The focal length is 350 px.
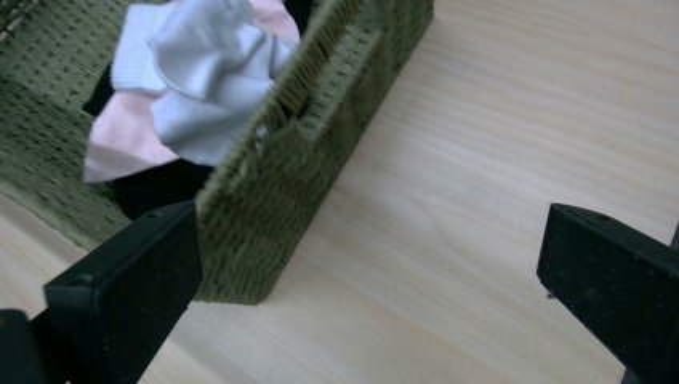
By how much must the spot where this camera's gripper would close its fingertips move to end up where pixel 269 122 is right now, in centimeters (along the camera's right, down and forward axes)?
(-3.7, -3.5, 2.8)

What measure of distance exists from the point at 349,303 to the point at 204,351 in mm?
102

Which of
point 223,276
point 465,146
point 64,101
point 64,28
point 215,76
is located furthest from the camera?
point 64,28

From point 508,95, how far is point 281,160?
0.177 metres

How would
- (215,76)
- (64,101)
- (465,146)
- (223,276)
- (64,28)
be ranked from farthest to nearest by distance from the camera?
(64,28), (64,101), (465,146), (215,76), (223,276)

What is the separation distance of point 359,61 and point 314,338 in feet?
0.556

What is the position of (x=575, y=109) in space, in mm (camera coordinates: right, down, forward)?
(160, -56, 234)

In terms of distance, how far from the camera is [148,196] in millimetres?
249

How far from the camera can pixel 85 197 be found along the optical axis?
0.730ft

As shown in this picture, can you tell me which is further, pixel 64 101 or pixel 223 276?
pixel 64 101

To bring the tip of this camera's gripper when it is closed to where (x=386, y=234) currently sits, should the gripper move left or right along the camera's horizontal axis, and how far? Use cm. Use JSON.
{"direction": "right", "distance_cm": 2.3}

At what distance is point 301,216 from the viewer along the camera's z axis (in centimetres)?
22.1

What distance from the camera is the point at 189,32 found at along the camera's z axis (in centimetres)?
21.3

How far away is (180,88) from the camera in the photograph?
0.679 ft

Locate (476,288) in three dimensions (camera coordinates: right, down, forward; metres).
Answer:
(0.084, 0.059, 0.212)

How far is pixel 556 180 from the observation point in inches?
8.77

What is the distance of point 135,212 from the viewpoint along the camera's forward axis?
0.245 meters

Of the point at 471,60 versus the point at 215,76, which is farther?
the point at 471,60

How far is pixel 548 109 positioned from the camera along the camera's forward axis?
23.7 cm

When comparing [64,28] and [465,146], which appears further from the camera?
[64,28]

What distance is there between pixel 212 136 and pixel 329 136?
80 mm

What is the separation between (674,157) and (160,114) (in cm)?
31.6

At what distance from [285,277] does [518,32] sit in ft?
0.809

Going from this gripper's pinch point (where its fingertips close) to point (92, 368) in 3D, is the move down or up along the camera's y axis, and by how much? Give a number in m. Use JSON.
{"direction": "down", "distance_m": 0.022}

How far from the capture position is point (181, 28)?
0.211 m

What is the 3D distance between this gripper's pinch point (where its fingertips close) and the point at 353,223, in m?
0.126

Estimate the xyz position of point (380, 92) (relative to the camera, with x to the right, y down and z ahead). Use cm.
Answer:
(2.9, -7.0, 24.6)
